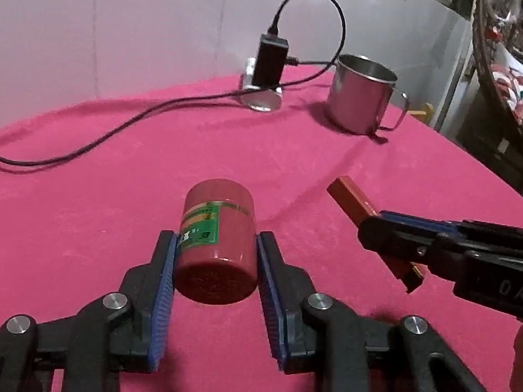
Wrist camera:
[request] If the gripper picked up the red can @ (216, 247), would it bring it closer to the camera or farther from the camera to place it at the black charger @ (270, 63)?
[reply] farther
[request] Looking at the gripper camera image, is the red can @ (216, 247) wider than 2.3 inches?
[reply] No
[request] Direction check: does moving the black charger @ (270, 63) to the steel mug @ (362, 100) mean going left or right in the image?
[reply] right
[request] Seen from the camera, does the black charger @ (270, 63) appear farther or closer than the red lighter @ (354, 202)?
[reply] farther
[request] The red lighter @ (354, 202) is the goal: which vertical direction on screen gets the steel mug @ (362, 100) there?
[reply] down
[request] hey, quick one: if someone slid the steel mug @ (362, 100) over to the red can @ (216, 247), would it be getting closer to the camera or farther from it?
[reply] closer
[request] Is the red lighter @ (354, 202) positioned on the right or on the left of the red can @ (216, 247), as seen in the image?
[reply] right
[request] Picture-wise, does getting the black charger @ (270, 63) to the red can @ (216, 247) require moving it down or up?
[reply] down
